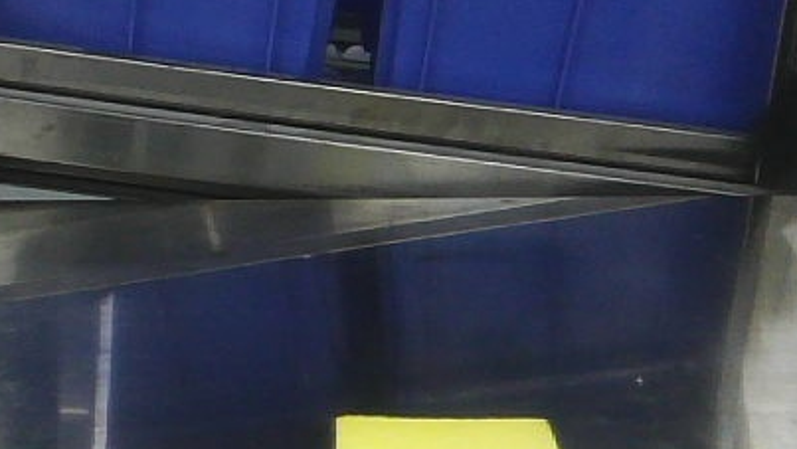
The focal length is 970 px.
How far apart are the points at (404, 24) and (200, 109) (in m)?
0.159
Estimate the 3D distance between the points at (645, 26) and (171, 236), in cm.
36.7
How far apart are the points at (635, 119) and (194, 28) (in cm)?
32.8
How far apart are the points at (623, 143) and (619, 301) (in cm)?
13.4
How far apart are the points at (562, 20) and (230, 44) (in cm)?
23.8
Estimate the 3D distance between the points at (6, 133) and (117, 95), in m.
0.082
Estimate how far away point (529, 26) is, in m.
0.696
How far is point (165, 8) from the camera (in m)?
0.699
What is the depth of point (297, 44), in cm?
70.4
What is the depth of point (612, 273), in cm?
75.9
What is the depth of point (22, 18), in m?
0.706
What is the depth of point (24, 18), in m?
0.706
